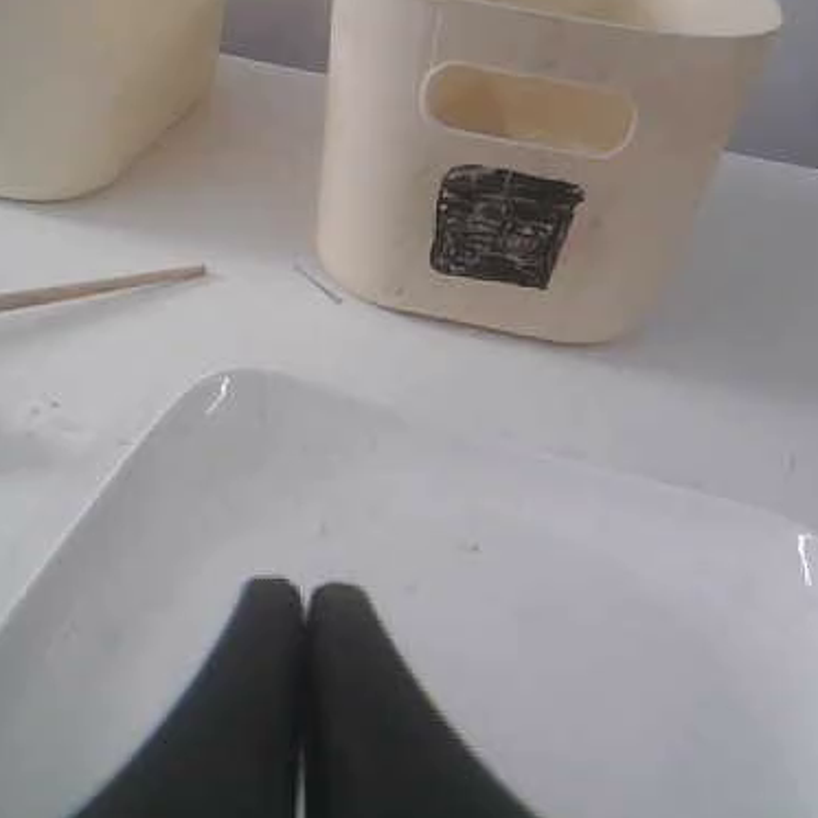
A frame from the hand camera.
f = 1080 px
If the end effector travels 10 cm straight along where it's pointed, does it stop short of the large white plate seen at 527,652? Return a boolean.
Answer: True
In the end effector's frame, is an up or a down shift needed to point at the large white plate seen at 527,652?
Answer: Down.
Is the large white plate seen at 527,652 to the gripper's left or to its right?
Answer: Right.
